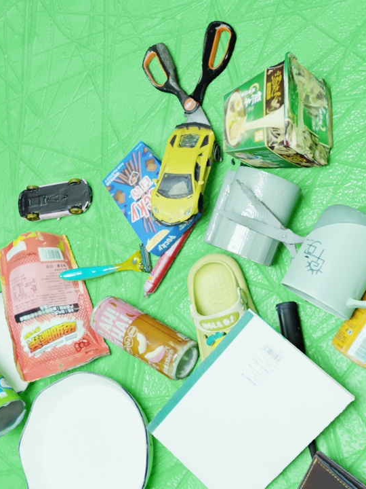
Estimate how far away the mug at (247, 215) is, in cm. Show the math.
Edges: (213, 210), (301, 240)
True size ~ 11.7 cm
Size in pixels = sqrt((301 - 213)**2 + (240 - 210)**2) = 93 px
Focal length ~ 620 px
Distance from the camera = focal length * true size / size in pixels = 620 * 11.7 / 93 = 78.0 cm
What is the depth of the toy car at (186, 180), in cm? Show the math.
Edges: (201, 124), (170, 225)
True size ~ 13.8 cm
Size in pixels = sqrt((201 - 170)**2 + (225 - 124)**2) = 106 px
Distance from the camera = focal length * true size / size in pixels = 620 * 13.8 / 106 = 80.7 cm
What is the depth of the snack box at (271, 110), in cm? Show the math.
Edges: (288, 52), (288, 167)
True size ~ 14.1 cm
Size in pixels = 167 - 52 = 115 px
Distance from the camera = focal length * true size / size in pixels = 620 * 14.1 / 115 = 76.0 cm
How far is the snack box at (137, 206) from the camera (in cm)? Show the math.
Edges: (121, 160), (178, 239)
True size ~ 13.4 cm
Size in pixels = sqrt((178 - 121)**2 + (239 - 160)**2) = 97 px
Distance from the camera = focal length * true size / size in pixels = 620 * 13.4 / 97 = 85.6 cm
